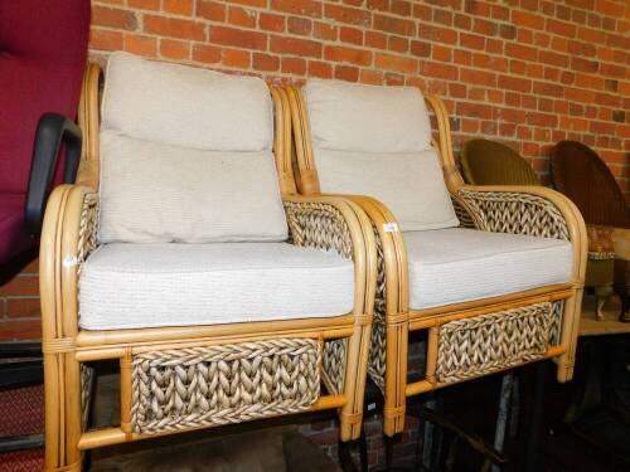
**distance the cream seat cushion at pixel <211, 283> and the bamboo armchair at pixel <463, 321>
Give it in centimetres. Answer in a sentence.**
As the crow flies, the cream seat cushion at pixel <211, 283> to the bamboo armchair at pixel <463, 321> is 61.2 centimetres.

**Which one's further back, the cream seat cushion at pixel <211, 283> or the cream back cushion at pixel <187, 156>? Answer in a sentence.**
Of the cream seat cushion at pixel <211, 283> and the cream back cushion at pixel <187, 156>, the more remote from the camera is the cream back cushion.

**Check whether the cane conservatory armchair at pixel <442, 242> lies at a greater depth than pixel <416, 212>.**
no

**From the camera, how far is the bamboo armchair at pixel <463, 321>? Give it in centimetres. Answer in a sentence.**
The bamboo armchair at pixel <463, 321> is at a depth of 144.8 centimetres.

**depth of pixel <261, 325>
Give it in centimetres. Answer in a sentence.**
The depth of pixel <261, 325> is 124.6 centimetres.

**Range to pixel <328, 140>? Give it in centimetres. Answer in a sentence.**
The range from the camera to pixel <328, 140> is 185.8 centimetres.

